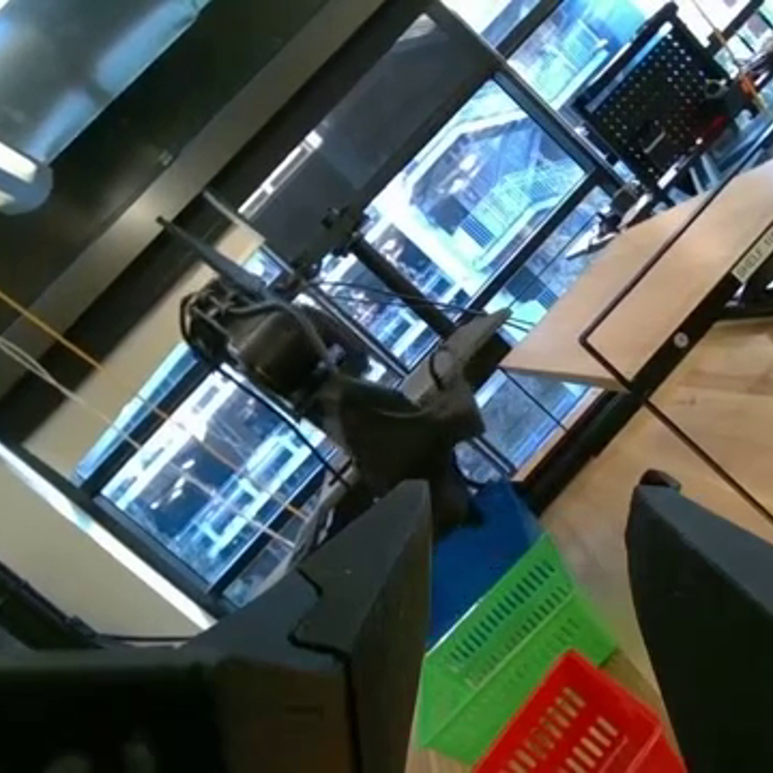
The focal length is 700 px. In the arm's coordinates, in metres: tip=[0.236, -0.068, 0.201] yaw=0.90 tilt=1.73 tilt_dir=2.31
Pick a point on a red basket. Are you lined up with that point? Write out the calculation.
Red basket: at (580, 728)
Where the gripper would land if lowered straight down: below the picture
Error right in the picture ≈ -0.112 m
Error up in the picture ≈ 0.260 m
Picture right, in the arm's axes = (cos(yaw), sin(yaw)) = (cos(0.90), sin(0.90)) = (0.622, 0.783)
Picture up, in the arm's axes = (-sin(yaw), cos(yaw)) = (-0.783, 0.622)
Move = error right × picture right + error up × picture up = -0.112 × (0.622, 0.783) + 0.260 × (-0.783, 0.622) = (-0.273, 0.074) m
Goal = tip + move = (0.236, -0.068) + (-0.273, 0.074) = (-0.037, 0.006) m
Distance to move = √((-0.273)² + 0.074²) = 0.283 m
Lined up (within 0.02 m)? 0.283 ≥ 0.02, so no
